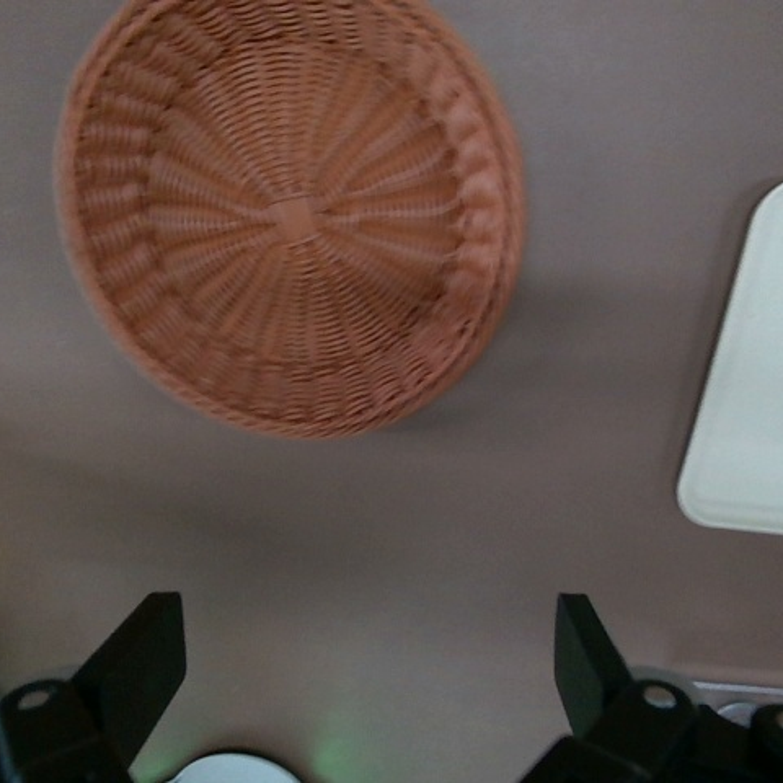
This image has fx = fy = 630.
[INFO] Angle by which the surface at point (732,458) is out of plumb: 89°
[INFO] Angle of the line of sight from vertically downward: 21°
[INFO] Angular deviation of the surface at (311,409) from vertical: 35°
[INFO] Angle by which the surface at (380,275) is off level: 2°
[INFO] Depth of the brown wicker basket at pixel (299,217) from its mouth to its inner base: 4.5cm
